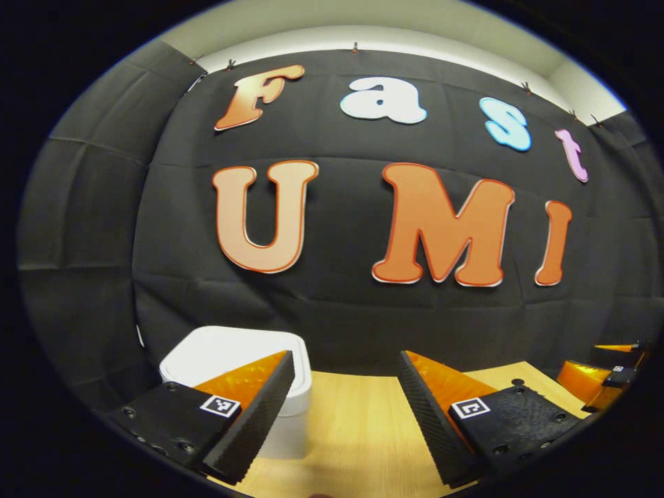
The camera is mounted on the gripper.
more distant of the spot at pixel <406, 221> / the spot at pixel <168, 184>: The spot at pixel <168, 184>
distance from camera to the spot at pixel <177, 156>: 605 mm
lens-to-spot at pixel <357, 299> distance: 565 mm
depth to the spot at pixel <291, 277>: 590 mm
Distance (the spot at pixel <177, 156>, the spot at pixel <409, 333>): 1038 mm
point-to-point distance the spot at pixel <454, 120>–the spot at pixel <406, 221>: 422 mm
